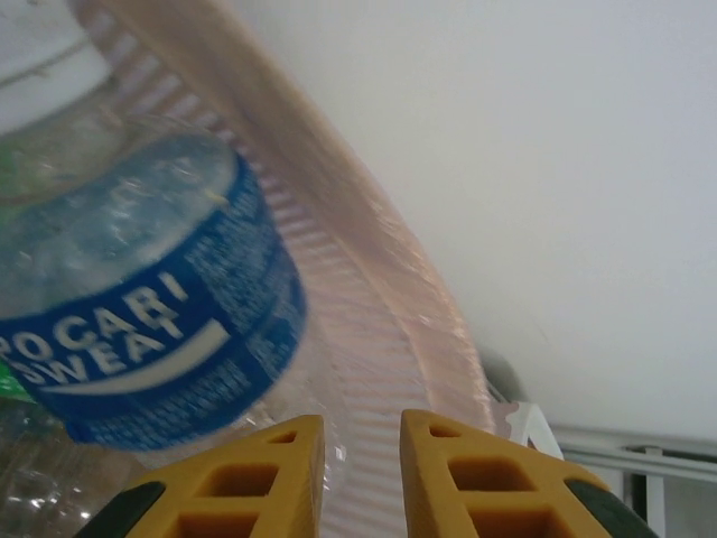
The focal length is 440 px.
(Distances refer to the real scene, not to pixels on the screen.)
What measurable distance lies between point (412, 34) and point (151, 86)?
0.328m

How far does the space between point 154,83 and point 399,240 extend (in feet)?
0.231

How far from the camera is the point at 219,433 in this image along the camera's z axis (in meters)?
0.098

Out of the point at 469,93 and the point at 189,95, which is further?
the point at 469,93

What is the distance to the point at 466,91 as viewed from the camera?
0.393 m

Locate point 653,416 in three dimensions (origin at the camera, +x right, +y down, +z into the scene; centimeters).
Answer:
(54.5, 26.7, 79.3)

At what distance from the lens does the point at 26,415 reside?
14.6 cm

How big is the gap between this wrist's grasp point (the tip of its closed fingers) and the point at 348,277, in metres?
0.056

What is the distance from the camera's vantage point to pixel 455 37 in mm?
358

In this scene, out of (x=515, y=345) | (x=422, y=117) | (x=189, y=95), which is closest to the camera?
(x=189, y=95)

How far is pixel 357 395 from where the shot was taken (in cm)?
16.9

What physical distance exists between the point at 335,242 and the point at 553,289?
52.9 centimetres

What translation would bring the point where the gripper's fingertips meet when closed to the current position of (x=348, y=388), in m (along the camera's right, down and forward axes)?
(-0.004, 0.011, 0.076)

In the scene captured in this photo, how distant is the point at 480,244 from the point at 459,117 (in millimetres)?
189

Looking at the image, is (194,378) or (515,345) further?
(515,345)

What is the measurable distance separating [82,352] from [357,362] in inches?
3.98

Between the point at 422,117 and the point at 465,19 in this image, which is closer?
the point at 465,19

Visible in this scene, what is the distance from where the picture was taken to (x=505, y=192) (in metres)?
0.472

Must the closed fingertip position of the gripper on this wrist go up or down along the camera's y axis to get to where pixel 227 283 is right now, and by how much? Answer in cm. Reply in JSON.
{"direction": "up", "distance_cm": 3.2}

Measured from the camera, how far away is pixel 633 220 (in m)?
0.446

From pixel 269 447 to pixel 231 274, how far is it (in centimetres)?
3.3

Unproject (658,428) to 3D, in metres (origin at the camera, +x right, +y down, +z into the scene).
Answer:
(0.576, 0.302, 0.826)

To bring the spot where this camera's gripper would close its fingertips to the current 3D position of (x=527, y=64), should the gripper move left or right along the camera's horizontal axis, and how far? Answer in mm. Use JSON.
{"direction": "right", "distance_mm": 139}

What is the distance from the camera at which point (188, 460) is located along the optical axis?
0.071 m

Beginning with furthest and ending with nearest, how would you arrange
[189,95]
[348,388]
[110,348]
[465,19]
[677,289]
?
[677,289] → [465,19] → [348,388] → [189,95] → [110,348]

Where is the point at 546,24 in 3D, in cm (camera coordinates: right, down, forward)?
(14.5, -18.4, 32.8)

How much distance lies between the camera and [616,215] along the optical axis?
44.8 cm
